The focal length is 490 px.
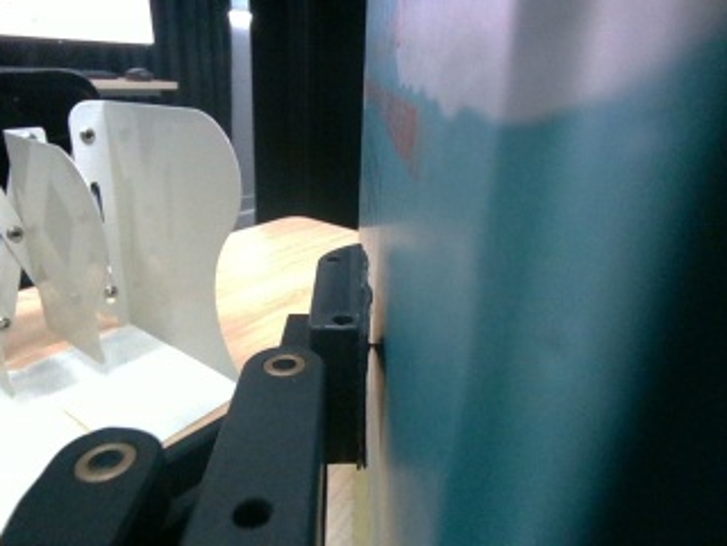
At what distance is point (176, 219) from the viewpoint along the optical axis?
1.039ft

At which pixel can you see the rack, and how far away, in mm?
(128,228), 350 mm

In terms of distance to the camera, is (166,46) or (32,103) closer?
(32,103)

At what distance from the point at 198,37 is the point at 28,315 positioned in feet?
6.625

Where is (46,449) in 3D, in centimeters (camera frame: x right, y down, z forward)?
(-17.2, 9.5, 25.9)

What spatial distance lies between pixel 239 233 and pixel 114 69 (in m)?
1.460

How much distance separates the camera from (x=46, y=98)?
1061mm

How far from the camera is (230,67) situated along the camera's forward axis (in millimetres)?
2271

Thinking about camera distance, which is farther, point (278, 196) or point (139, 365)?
point (278, 196)

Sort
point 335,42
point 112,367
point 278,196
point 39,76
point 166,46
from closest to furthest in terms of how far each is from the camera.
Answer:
point 112,367 → point 39,76 → point 335,42 → point 278,196 → point 166,46

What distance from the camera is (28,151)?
0.906 ft

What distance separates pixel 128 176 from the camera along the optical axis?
1.095 feet

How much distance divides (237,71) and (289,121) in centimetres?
109.6

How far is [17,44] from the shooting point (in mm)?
1471

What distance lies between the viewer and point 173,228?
0.320 m

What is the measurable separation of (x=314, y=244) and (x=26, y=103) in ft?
2.836

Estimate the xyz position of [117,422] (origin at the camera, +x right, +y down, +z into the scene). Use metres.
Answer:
(-0.144, 0.087, 0.283)

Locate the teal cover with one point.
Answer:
(548, 283)

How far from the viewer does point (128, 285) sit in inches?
14.66
